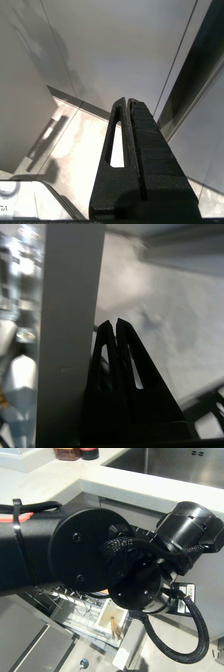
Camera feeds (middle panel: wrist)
Give me the direct distance from the point at column 2, row 416 to the point at column 113, row 284.
a) 1228 millimeters b) 299 millimeters c) 605 millimeters d) 2490 millimeters
Answer: c
Who is nearer to the camera, the point at column 106, row 311 or the point at column 2, row 416?
a) the point at column 106, row 311 b) the point at column 2, row 416
Answer: b
What depth does the camera see the point at column 11, row 428 at?
a) 339 millimeters b) 619 millimeters
Answer: b
